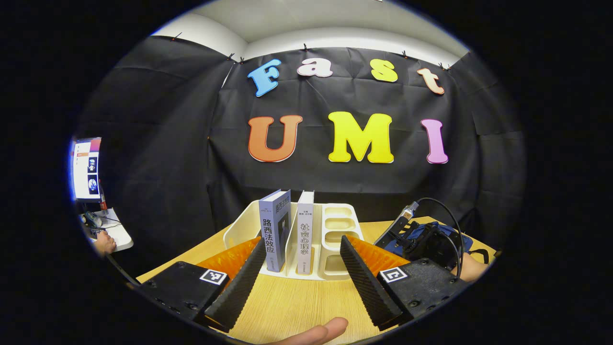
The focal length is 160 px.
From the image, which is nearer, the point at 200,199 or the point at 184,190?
the point at 184,190

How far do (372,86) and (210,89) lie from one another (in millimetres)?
1007

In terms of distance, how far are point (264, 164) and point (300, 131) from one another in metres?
0.271

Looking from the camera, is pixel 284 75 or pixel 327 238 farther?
pixel 284 75

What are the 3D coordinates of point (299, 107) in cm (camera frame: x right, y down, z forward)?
(-3.2, -41.8, 75.4)

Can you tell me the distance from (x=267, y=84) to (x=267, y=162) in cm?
56.3

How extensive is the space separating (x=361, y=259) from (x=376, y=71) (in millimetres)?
1072

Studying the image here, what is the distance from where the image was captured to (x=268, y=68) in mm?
763

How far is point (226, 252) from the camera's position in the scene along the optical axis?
0.329ft

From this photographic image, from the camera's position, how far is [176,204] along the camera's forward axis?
0.590 metres

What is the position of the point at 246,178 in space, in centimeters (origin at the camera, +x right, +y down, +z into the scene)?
(-31.9, 1.8, 78.4)

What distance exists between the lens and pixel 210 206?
0.788 metres

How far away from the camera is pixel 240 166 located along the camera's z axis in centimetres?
78.5

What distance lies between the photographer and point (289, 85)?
752 millimetres

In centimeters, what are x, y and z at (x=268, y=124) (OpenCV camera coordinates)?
(-20.3, -31.3, 77.4)

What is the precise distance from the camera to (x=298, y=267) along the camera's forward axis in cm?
32.8

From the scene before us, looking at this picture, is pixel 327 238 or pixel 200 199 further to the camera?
pixel 200 199

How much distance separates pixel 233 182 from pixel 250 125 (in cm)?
38.5

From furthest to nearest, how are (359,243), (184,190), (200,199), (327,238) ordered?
(200,199), (184,190), (327,238), (359,243)

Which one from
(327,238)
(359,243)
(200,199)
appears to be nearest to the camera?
(359,243)

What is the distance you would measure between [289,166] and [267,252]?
0.514 metres

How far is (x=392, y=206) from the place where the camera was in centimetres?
69.7

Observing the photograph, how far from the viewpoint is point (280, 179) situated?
764 mm
